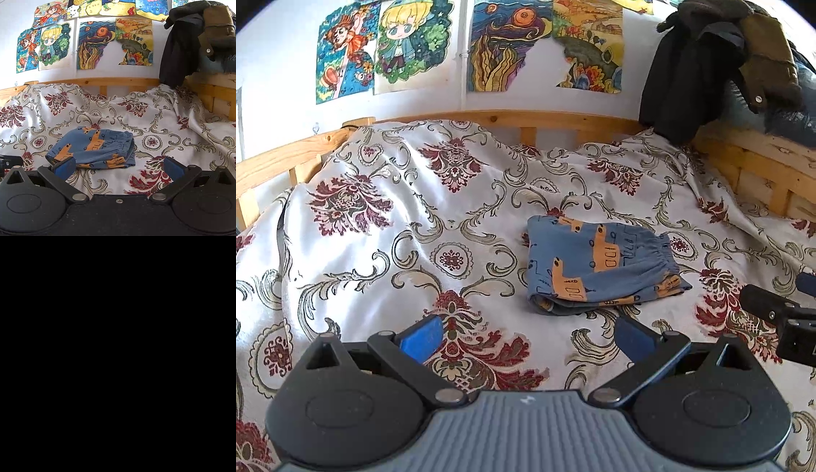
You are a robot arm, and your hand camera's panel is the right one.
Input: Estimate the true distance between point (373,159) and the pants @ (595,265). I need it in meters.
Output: Estimated: 0.460 meters.
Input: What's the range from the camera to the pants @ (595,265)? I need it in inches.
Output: The camera is 13.9 inches from the pants @ (595,265).
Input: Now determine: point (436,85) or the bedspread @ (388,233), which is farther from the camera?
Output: It's point (436,85).
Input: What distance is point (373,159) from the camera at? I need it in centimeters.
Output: Around 45.3 centimeters.
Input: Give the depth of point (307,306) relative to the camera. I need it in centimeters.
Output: 20.3 centimeters.
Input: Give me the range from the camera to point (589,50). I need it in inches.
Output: About 27.9 inches.
